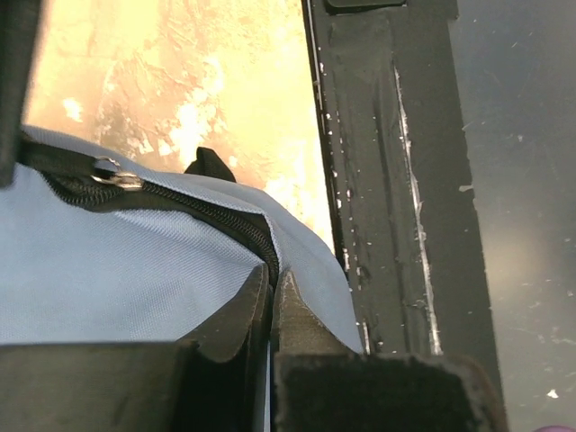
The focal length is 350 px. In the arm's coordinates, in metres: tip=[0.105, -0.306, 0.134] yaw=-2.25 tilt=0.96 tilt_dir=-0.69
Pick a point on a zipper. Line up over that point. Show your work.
Zipper: at (181, 202)
Spot straight below the gripper: (279, 269)
Gap right in the picture ≈ -0.043 m
Gap up in the picture ≈ 0.032 m
Picture right, in the arm's axes = (cos(yaw), sin(yaw)) = (cos(-2.25), sin(-2.25)) = (-0.628, -0.778)
Picture up, in the arm's axes = (-sin(yaw), cos(yaw)) = (0.778, -0.628)
Move = gap right × picture right + gap up × picture up = -0.043 × (-0.628, -0.778) + 0.032 × (0.778, -0.628) = (0.052, 0.013) m
Target = tip + move = (0.105, -0.306) + (0.052, 0.013) = (0.157, -0.293) m
Distance to move = √(0.052² + 0.013²) = 0.054 m
Lined up before moving (within 0.02 m)? 0.054 ≥ 0.02, so no
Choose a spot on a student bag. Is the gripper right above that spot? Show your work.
Student bag: at (136, 271)
Spot straight below the gripper: (279, 269)
Gap right in the picture ≈ -0.070 m
Gap up in the picture ≈ 0.002 m
Picture right, in the arm's axes = (cos(yaw), sin(yaw)) = (cos(-2.25), sin(-2.25)) = (-0.628, -0.778)
Picture up, in the arm's axes = (-sin(yaw), cos(yaw)) = (0.778, -0.628)
Move = gap right × picture right + gap up × picture up = -0.070 × (-0.628, -0.778) + 0.002 × (0.778, -0.628) = (0.046, 0.053) m
Target = tip + move = (0.105, -0.306) + (0.046, 0.053) = (0.151, -0.253) m
Distance to move = √(0.046² + 0.053²) = 0.070 m
Lined up (within 0.02 m)? 0.070 ≥ 0.02, so no
